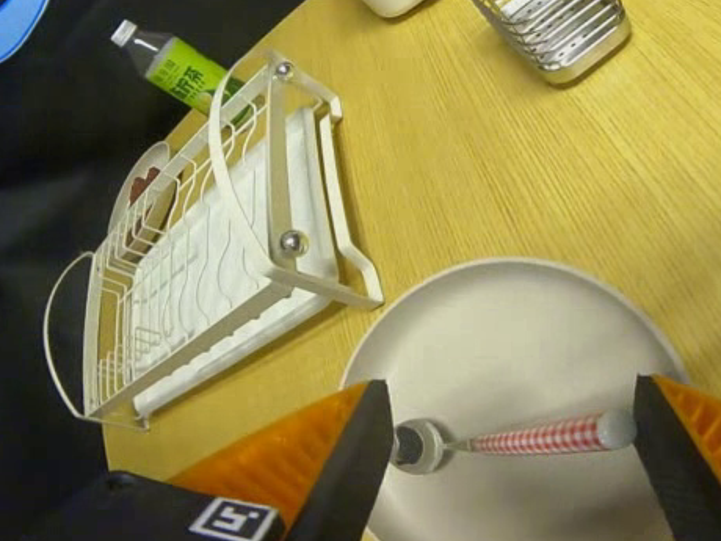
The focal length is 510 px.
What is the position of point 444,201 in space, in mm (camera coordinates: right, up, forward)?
(53, 50, 322)

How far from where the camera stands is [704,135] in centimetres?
20.5

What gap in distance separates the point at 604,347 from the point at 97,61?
877 mm

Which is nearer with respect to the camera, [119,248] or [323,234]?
[323,234]

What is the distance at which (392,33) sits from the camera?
440 mm

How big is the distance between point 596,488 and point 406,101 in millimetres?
335

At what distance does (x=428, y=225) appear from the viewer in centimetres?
32.6

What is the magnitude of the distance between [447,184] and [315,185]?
0.112 m

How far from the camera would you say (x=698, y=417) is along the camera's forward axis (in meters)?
0.104

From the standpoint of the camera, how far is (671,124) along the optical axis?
220 mm

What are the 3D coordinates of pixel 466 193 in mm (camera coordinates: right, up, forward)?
(65, 54, 311)

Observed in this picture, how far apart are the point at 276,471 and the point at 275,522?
27 millimetres

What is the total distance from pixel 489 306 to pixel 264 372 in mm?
219

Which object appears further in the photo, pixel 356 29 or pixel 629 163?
pixel 356 29

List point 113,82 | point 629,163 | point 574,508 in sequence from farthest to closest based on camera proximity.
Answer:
point 113,82 → point 629,163 → point 574,508

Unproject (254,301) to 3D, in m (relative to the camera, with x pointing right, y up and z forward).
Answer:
(-0.061, -0.021, 0.290)

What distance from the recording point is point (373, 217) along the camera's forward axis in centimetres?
36.9

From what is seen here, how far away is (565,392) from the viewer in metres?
0.225

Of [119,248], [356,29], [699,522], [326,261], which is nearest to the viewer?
[699,522]

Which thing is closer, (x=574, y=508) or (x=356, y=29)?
(x=574, y=508)

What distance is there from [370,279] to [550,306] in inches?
5.23

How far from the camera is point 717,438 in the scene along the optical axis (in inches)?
3.67

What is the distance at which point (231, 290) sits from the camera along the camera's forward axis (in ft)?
1.464
